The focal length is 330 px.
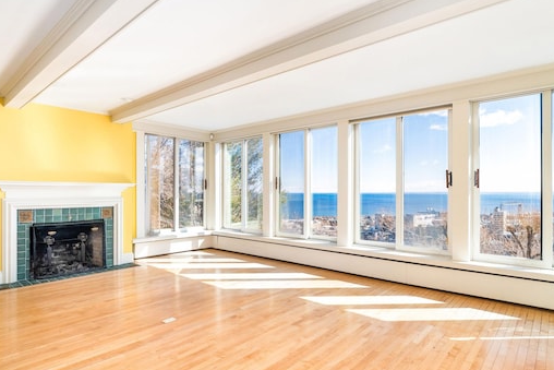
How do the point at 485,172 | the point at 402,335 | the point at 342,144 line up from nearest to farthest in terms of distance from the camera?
the point at 402,335 < the point at 485,172 < the point at 342,144

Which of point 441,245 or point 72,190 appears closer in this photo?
point 441,245

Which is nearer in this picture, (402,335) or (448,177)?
(402,335)

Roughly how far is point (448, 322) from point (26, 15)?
14.9ft

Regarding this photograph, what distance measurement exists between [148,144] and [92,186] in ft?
4.66

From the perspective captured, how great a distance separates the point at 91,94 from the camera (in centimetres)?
466

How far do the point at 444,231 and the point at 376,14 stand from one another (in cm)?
317

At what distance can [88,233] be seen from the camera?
224 inches

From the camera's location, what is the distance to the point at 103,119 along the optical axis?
582 cm

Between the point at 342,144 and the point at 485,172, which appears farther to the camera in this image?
the point at 342,144

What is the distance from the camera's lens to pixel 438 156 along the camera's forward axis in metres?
4.45

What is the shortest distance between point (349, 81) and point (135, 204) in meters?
4.53

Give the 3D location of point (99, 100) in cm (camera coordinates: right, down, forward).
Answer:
(-264, -125, 503)

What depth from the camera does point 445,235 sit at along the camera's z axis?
4.39 metres

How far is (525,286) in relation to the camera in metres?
3.53

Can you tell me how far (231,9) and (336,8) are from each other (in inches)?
30.1

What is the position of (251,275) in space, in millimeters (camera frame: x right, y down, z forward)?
(-389, 1398, 5045)

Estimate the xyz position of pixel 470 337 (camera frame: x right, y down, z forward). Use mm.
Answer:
(1715, 1353, 2829)

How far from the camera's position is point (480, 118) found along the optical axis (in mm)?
4089

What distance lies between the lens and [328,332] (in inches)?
118

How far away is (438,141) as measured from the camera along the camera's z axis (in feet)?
14.6

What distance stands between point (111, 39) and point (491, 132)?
424 centimetres

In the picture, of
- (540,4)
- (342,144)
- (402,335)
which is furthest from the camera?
(342,144)
